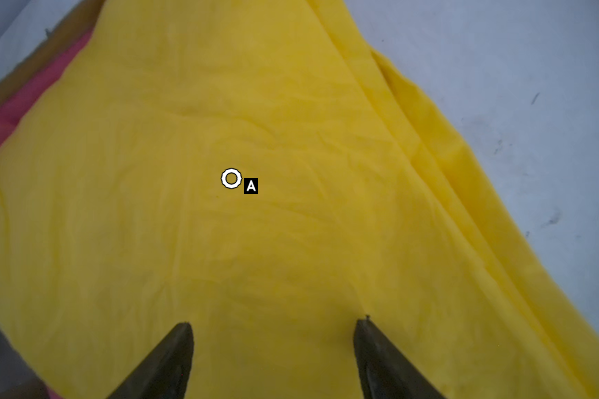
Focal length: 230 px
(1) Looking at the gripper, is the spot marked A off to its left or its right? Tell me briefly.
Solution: Should be left.
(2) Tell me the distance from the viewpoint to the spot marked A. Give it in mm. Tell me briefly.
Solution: Estimated at 101 millimeters.
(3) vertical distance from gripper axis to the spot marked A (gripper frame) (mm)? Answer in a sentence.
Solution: That's 50 millimeters up, gripper frame.
